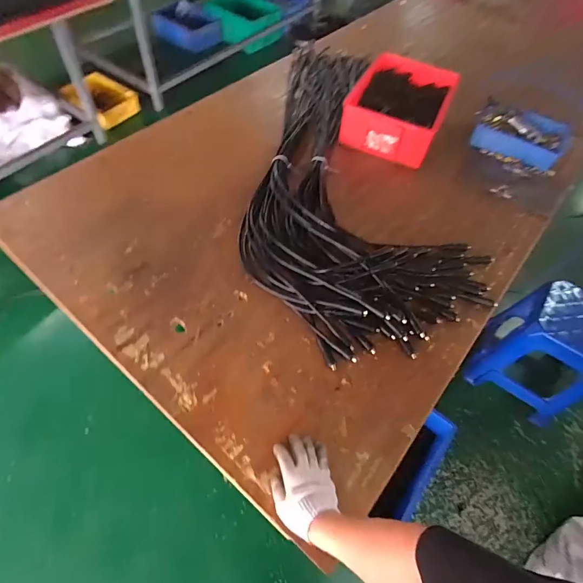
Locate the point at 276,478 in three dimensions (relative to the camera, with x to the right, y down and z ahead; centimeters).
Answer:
(-2.9, 35.2, 69.9)

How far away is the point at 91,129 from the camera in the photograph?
2154mm

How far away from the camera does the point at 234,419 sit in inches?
30.34

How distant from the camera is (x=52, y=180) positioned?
1080mm

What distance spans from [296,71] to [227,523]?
5.604ft

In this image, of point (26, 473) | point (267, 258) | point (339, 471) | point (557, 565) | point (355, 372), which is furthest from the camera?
point (26, 473)

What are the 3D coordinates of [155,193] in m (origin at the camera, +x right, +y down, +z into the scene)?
(-0.410, -0.294, 1.120)

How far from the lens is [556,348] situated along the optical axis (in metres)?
1.328

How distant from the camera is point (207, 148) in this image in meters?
1.303

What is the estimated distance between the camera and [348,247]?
969mm

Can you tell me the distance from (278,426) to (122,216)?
715mm

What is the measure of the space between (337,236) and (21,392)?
136.4 cm

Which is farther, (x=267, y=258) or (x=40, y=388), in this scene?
(x=40, y=388)

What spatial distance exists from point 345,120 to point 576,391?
1.343m

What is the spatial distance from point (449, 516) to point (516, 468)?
0.334 metres

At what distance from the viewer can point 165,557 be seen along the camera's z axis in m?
1.221

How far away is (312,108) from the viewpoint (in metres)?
1.335

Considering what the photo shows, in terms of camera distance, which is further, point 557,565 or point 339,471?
point 557,565

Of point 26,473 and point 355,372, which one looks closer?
point 355,372

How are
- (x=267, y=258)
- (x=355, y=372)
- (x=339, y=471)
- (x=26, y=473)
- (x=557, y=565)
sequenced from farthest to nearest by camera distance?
(x=26, y=473)
(x=557, y=565)
(x=267, y=258)
(x=355, y=372)
(x=339, y=471)

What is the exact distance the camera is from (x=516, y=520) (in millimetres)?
1319

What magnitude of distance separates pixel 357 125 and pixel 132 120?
1.793 meters

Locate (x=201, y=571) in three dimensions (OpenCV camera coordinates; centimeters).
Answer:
(-29.1, 91.3, 120.9)
